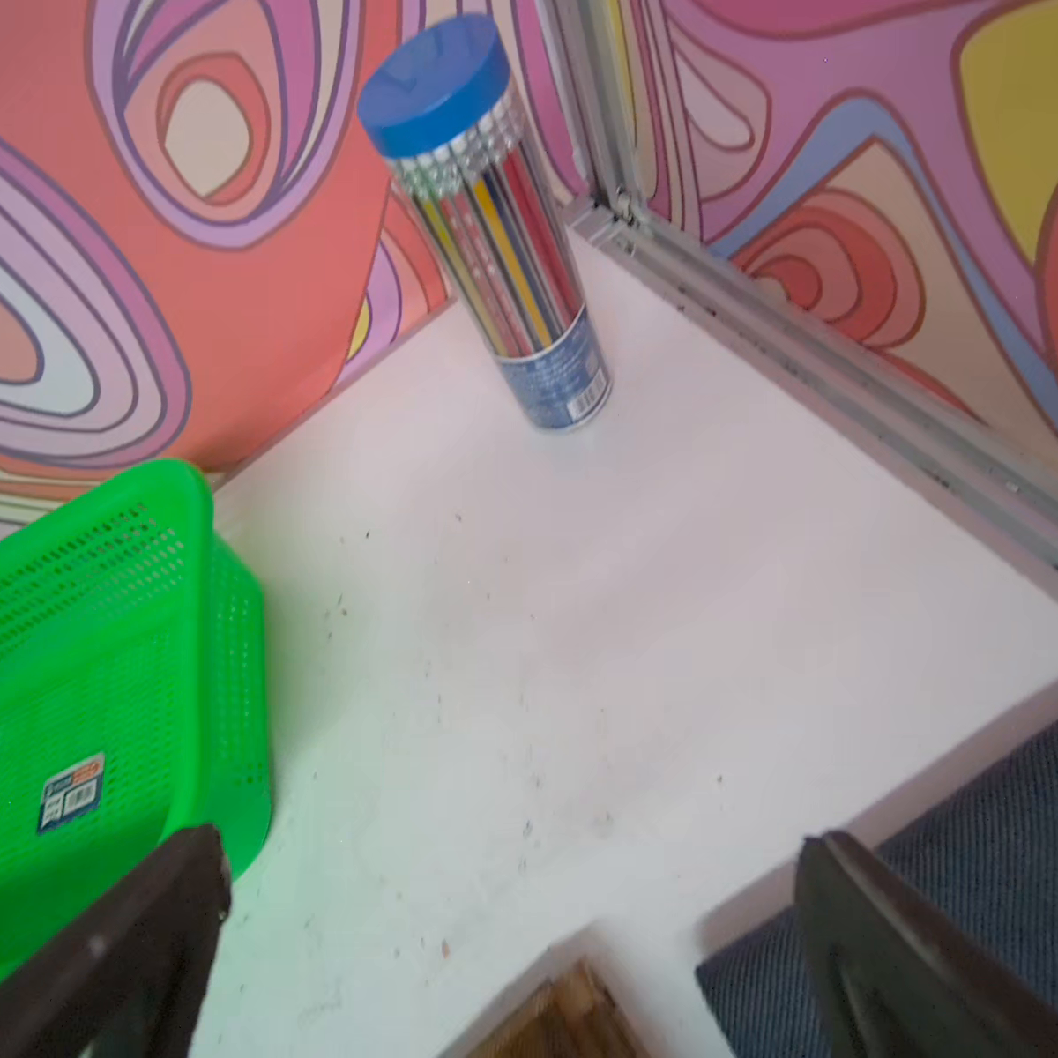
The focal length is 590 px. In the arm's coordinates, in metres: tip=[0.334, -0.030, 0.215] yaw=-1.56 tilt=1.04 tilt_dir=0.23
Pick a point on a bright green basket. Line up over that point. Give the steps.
Bright green basket: pixel (241, 594)
Spot straight below the gripper: (688, 895)
Offset right in the image ~ -0.264 m
Offset up in the image ~ 0.160 m
Image right, in the arm's axes = (cos(yaw), sin(yaw)) = (cos(-1.56), sin(-1.56)) = (0.011, -1.000)
Image up, in the arm's axes = (-sin(yaw), cos(yaw)) = (1.000, 0.011)
Move = offset right * image right + offset up * image up = -0.264 * (0.011, -1.000) + 0.160 * (1.000, 0.011) = (0.157, 0.266) m
Goal = tip + move = (0.334, -0.030) + (0.157, 0.266) = (0.491, 0.236) m
Distance to move = sqrt(0.157**2 + 0.266**2) = 0.309 m
Lined up already (within 0.02 m)? 0.309 >= 0.02, so no
